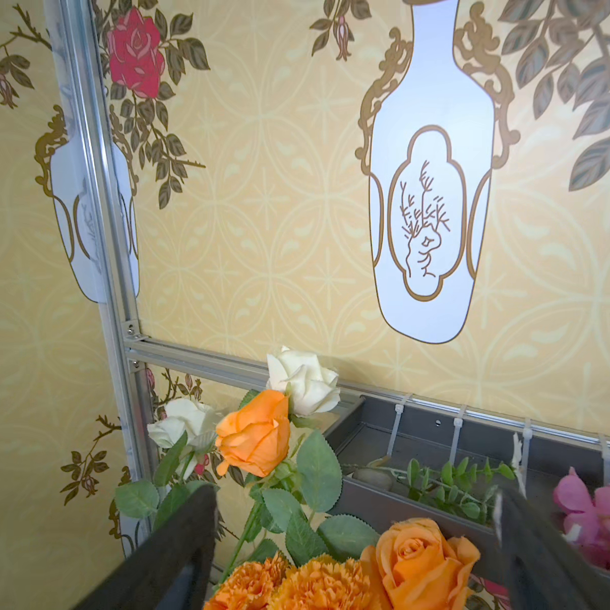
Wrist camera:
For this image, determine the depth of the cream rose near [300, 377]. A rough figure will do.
About 311 mm.

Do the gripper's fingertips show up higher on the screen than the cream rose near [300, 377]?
No.

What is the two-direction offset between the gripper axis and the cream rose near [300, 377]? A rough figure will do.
47 mm to the left / 105 mm down.

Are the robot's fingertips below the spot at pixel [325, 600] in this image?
No.

